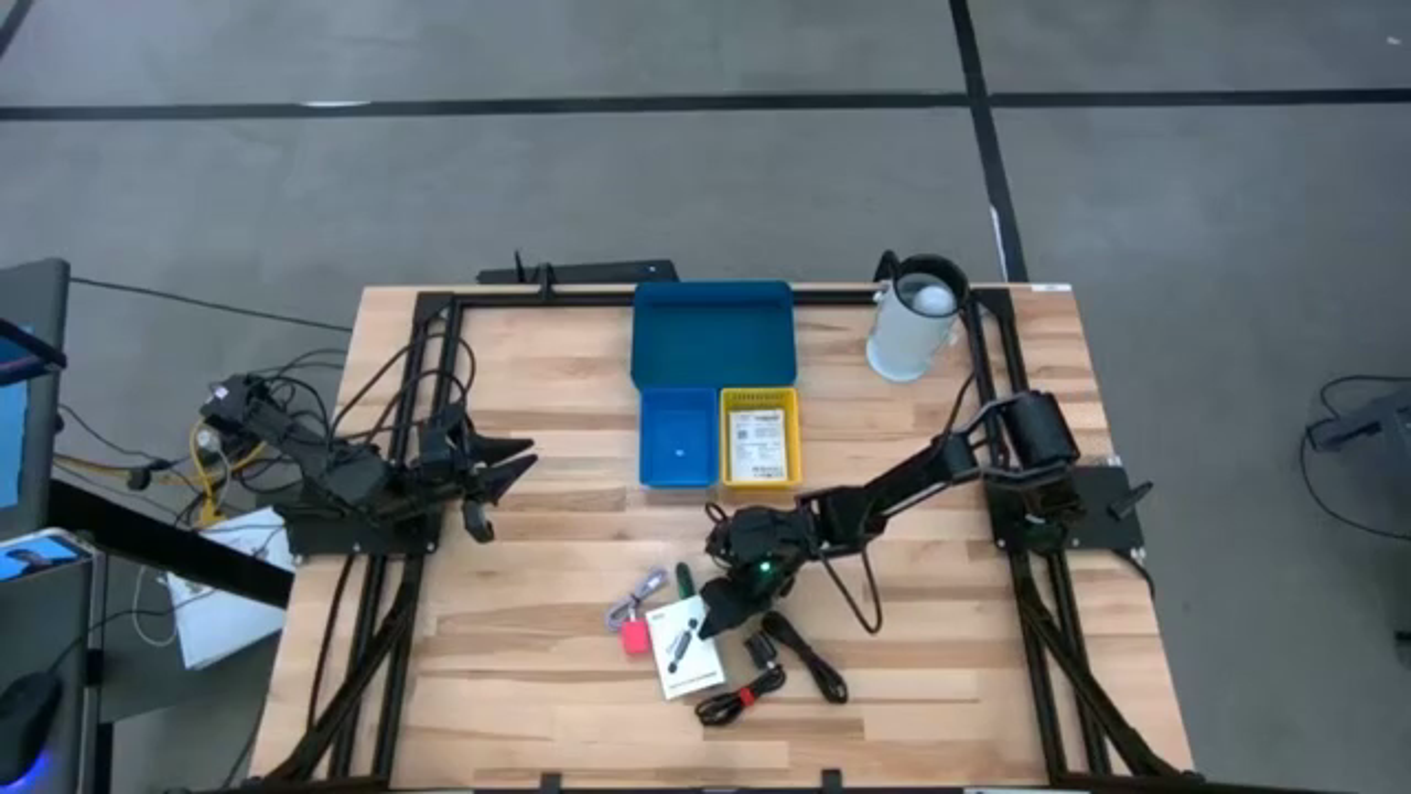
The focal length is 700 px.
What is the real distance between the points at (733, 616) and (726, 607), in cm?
1.3
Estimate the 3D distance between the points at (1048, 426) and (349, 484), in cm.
72.6
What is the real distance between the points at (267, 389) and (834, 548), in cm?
78.5
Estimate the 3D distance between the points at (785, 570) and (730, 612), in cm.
9.4
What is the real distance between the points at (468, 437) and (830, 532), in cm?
46.3
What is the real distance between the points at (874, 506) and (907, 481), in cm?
5.8
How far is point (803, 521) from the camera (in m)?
0.840
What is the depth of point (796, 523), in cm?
82.4
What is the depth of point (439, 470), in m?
0.812
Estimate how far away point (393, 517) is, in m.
0.847
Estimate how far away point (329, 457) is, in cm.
78.0
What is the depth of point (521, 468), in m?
0.871
